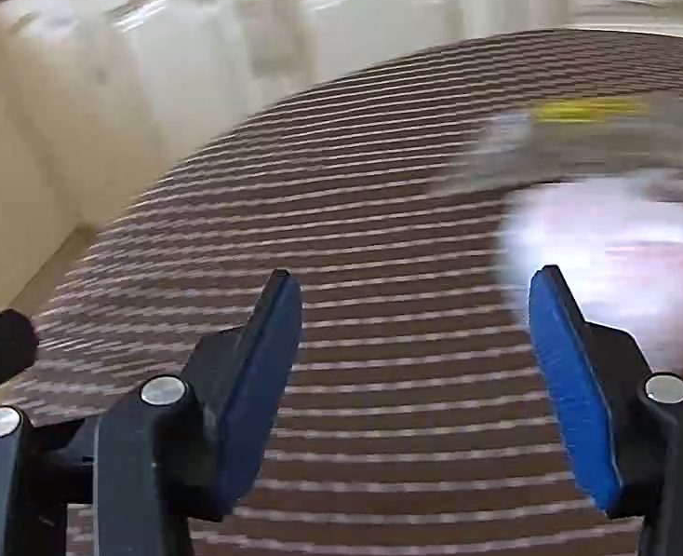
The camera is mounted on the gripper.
**Question:** Camera distance of point (145, 349)?
**Answer:** 10.6 in

**Question:** Need to know the nearer one: point (38, 196) or point (127, 482).
**Answer:** point (127, 482)

**Question:** How far back from the lens is point (299, 435)?
**Answer:** 8.6 in

**Question:** how far point (127, 482) from point (242, 183)
**Answer:** 11.8 in

